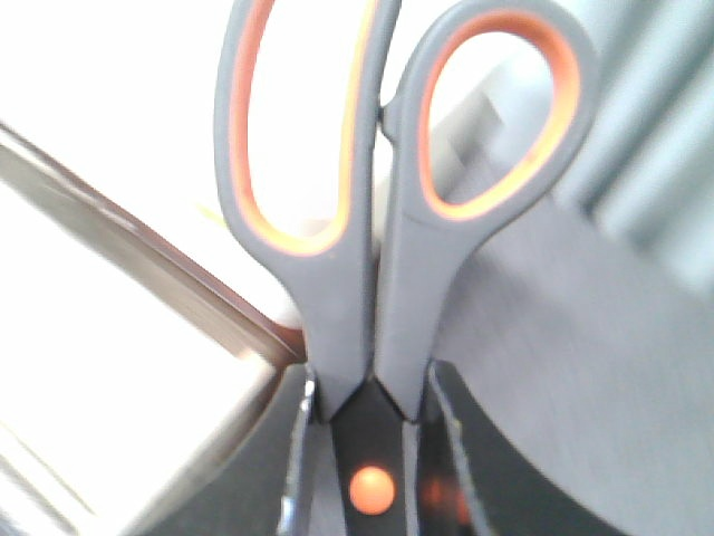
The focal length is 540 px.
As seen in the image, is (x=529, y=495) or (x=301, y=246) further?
(x=301, y=246)

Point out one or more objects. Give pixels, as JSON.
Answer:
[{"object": "scissors", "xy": [380, 223]}]

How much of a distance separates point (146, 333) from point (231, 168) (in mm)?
238

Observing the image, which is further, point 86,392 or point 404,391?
point 86,392

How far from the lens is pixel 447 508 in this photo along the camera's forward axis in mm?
79

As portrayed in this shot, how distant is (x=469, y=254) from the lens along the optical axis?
11.6cm

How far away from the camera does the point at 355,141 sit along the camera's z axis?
0.353 feet

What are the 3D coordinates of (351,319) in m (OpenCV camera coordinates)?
(-0.002, 0.013, 0.111)

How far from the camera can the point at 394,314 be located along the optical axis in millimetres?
111

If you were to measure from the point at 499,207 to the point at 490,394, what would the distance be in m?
0.41

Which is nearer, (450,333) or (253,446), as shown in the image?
(253,446)

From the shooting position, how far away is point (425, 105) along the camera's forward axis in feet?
0.35

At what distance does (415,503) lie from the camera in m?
0.11

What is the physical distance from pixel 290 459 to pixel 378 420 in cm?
3.6

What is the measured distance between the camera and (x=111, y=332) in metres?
0.32

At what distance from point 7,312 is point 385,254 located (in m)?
0.29

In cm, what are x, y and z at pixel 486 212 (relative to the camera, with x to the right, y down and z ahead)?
(2.7, -0.9, 11.6)

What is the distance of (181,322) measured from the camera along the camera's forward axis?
322 mm
